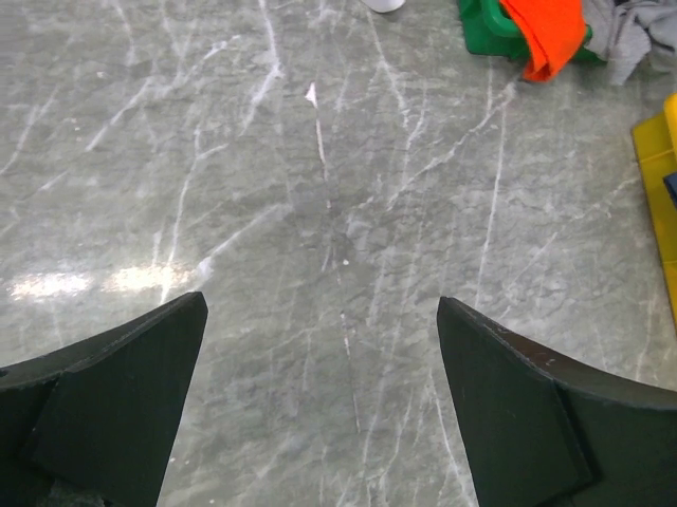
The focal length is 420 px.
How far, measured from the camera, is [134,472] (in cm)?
9.9

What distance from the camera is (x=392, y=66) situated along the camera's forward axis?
42.2 centimetres

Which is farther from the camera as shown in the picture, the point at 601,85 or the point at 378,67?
the point at 601,85

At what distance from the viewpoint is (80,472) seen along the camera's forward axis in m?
0.08

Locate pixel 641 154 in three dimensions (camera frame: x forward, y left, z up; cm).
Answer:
(49.7, -37.0, 12.3)

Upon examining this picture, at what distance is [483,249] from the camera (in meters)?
0.42

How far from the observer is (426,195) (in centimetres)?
41.0

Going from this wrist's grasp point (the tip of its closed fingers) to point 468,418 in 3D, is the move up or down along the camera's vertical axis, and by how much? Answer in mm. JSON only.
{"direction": "down", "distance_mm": 28}

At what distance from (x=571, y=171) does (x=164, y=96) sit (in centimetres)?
43.5

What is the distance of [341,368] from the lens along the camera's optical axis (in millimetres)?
359

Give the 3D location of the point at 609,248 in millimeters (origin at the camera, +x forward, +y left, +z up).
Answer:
(470, -313, 9)

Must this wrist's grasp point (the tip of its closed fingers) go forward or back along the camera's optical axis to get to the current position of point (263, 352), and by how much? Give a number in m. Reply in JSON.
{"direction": "forward", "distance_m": 0.193}

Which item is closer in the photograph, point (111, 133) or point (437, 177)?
point (111, 133)

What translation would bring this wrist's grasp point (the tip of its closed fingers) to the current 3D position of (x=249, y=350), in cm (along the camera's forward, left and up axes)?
(19.0, 6.6, -5.9)

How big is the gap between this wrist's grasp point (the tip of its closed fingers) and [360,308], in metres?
0.23

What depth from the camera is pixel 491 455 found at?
98mm

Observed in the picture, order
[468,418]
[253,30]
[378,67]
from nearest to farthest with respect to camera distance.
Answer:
[468,418], [253,30], [378,67]

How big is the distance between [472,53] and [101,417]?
0.49 m

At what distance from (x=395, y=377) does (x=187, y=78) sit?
321 mm

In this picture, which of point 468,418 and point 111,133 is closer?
point 468,418

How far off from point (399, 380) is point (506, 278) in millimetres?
156

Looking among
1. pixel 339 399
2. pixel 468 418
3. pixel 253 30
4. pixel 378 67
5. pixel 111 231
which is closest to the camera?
pixel 468 418

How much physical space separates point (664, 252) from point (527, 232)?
18.9 centimetres

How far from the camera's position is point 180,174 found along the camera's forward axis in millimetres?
344

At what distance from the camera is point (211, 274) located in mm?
340

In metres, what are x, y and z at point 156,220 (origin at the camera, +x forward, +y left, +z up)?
(0.333, 0.146, 0.029)

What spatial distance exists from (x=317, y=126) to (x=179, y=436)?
11.39 inches
